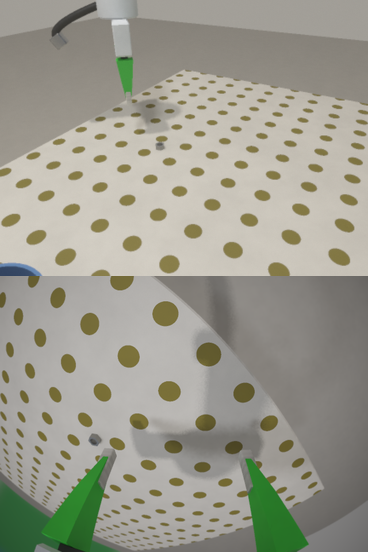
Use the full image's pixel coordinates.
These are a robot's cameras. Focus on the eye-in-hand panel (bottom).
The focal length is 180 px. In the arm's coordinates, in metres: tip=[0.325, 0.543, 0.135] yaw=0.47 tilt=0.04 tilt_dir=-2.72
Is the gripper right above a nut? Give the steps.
Nut: pixel (93, 441)
Where the gripper would land: (181, 412)
Gap right in the picture: about -0.130 m
Gap up in the picture: about -0.049 m
Picture right, in the arm's axes = (cos(yaw), sin(yaw)) = (cos(0.47), sin(0.47)) = (0.892, 0.453)
Picture up, in the arm's axes = (-sin(yaw), cos(yaw)) = (-0.453, 0.892)
Move = gap right * picture right + gap up * picture up = -0.130 * (0.892, 0.453) + (-0.049) * (-0.453, 0.892) = (-0.094, -0.103) m
Goal = tip + move = (0.325, 0.543) + (-0.094, -0.103) = (0.231, 0.440) m
Length of the move = sqrt((-0.094)^2 + (-0.103)^2) = 0.139 m
Lined up (within 0.02 m)? 0.139 >= 0.02, so no
